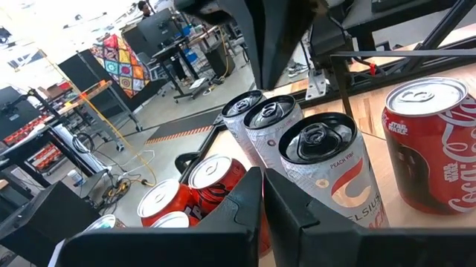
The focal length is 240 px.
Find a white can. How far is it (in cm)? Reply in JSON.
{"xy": [277, 113], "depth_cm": 22.4}
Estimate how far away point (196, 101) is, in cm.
409.0
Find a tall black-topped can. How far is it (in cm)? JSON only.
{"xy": [323, 150], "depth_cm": 15.3}
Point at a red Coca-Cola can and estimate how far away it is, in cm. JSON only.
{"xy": [428, 115], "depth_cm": 17.9}
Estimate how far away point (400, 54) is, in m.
0.248
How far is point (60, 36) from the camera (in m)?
4.334
